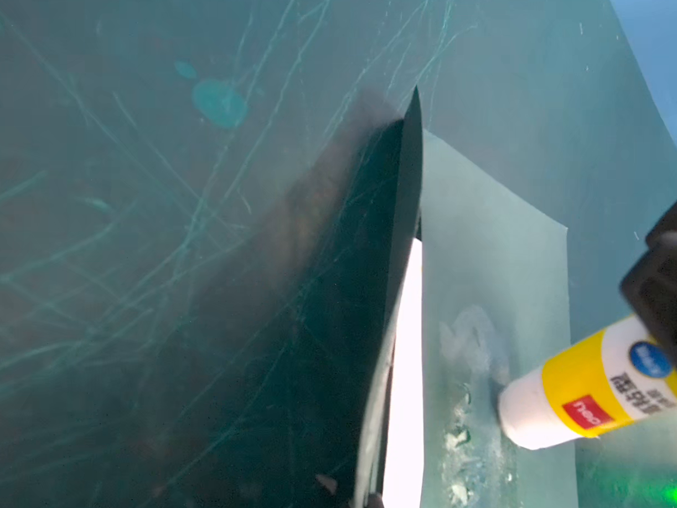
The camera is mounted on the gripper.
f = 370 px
<question>Tell me the distance from the viewpoint to the yellow glue stick located at [584, 385]. I need it in millimeters. No need to be exact.</question>
<answer>~110 mm.</answer>
<question>What is the true 3D distance from the yellow glue stick located at [584, 385] to the spot at pixel [551, 101]? I need it in millimeters. No need to be exact.</question>
<answer>~154 mm.</answer>
<question>Tell me how far into the scene the spot at pixel [475, 184] sits, measured from the camera. I need it in millimeters. No need to be exact.</question>
<answer>~150 mm.</answer>
<question>In this picture, how far from the camera is the spot at pixel [551, 101]? I need it in millimeters. No need to be exact.</question>
<answer>~203 mm.</answer>
<question>Of the two, the spot at pixel [189, 10] and the spot at pixel [6, 444], which one is farther back?</question>
<answer>The spot at pixel [189, 10].</answer>
